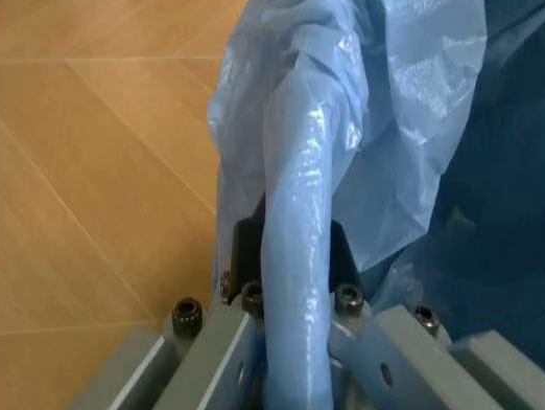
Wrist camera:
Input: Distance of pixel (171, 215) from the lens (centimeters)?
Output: ~48.4 centimeters
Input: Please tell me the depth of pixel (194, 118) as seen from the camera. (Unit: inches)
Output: ~22.4 inches
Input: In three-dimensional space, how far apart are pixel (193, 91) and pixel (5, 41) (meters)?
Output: ~0.376 meters
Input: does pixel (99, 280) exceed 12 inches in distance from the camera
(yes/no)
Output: yes
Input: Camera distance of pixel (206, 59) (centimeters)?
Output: ~63.7 centimeters
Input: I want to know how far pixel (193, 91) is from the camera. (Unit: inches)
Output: ~23.5 inches
